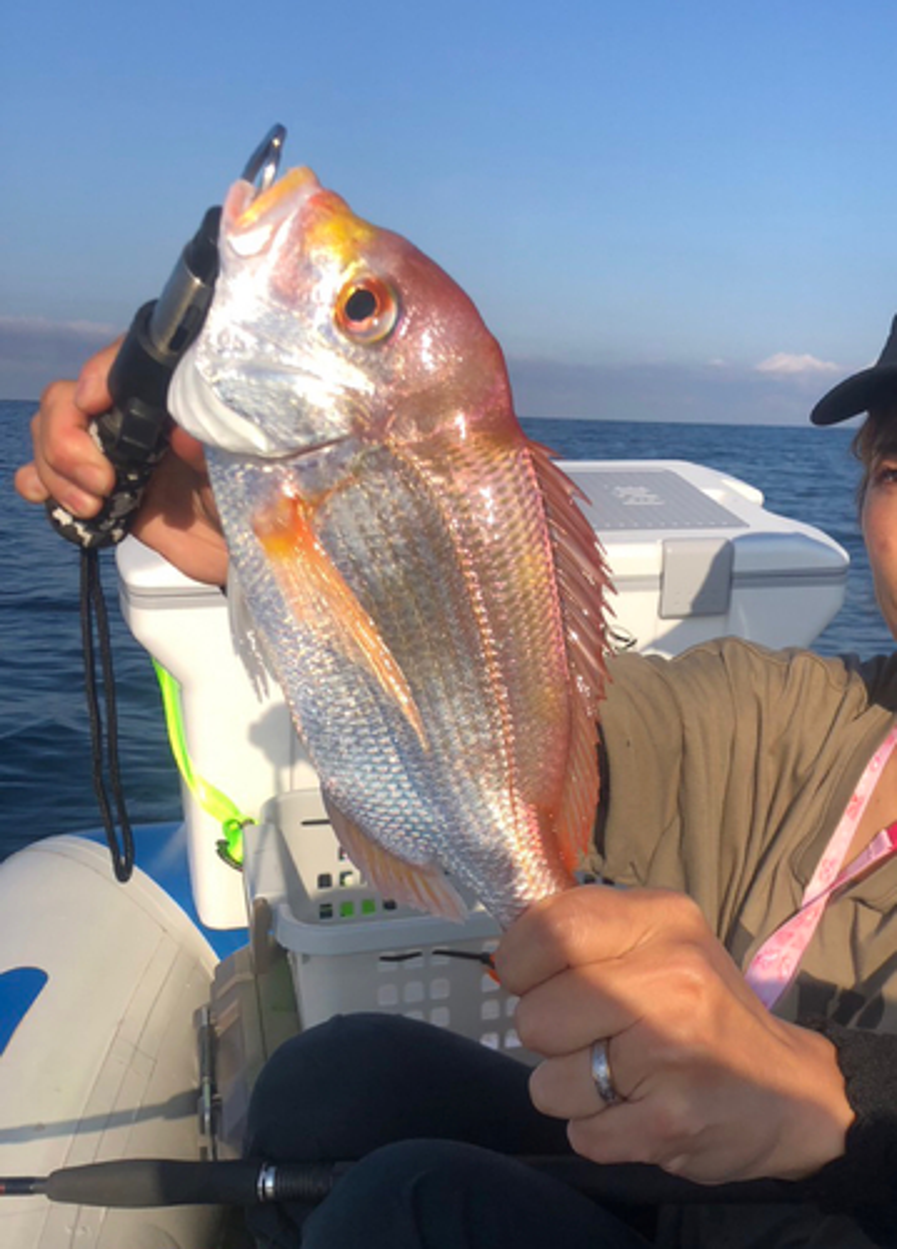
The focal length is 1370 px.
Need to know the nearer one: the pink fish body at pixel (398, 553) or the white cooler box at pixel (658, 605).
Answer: the pink fish body
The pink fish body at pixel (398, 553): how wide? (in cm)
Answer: 10.6 centimetres
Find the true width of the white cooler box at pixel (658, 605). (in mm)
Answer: 415 millimetres
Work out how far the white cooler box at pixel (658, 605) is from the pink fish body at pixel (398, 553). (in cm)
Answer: 46.1 centimetres
